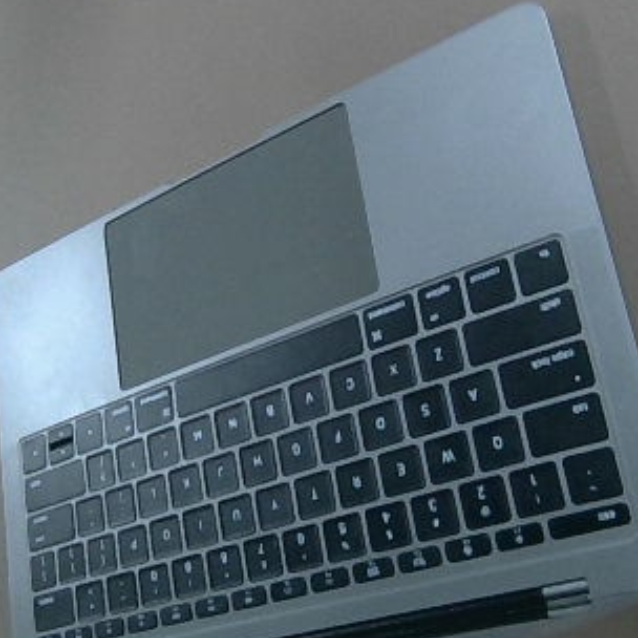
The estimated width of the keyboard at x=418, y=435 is 0.102 m.
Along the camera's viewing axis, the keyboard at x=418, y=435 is 0.352 m out.
